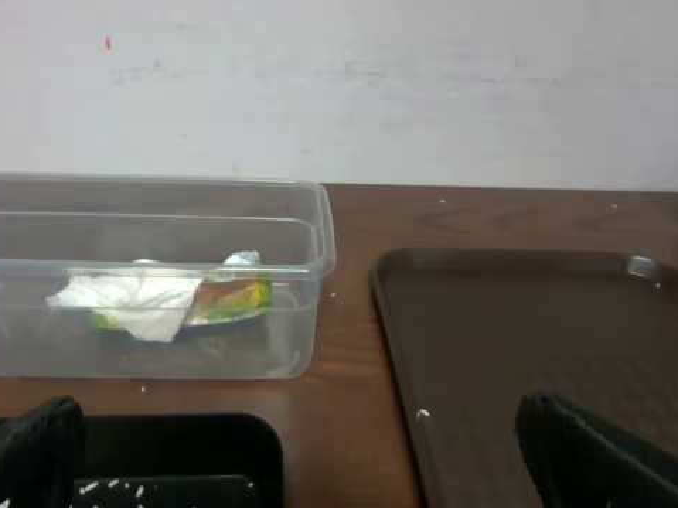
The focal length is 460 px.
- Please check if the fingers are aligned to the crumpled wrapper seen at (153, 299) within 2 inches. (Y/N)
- N
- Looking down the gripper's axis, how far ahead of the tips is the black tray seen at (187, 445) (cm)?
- 10.6 centimeters
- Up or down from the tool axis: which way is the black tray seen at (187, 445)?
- down
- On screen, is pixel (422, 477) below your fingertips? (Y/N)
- Y
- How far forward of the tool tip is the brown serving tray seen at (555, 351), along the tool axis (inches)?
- 8.4 inches
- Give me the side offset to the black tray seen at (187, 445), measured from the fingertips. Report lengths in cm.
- 6.2 centimeters to the left
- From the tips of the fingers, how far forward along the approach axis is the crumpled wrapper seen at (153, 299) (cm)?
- 15.9 centimeters
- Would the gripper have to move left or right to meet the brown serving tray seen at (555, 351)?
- right
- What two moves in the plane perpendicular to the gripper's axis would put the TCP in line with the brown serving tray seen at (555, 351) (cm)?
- 19.4 centimeters to the right, 15.0 centimeters down
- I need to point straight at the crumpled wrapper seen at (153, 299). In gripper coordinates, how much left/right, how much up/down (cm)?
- 8.7 centimeters to the left, 7.0 centimeters down
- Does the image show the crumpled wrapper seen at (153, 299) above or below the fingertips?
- above
